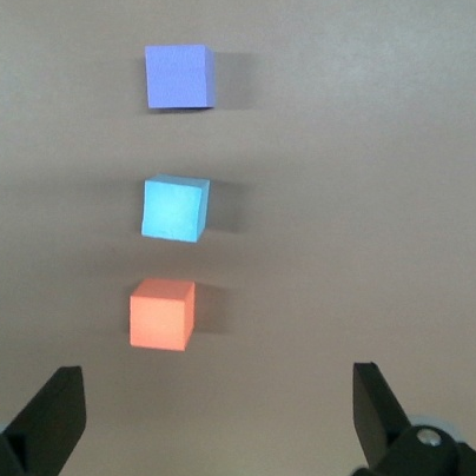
Estimate how far from the lens the orange block seen at column 160, row 301 is. Give it in mm.
Answer:
Approximately 507 millimeters
Judging by the image, how wide do you think the orange block seen at column 160, row 301 is, in mm?
Answer:
Approximately 72 millimeters
What's the straight distance from the orange block seen at column 160, row 301 over to the blue block seen at column 179, row 68, in mm?
Answer:
Approximately 250 millimeters
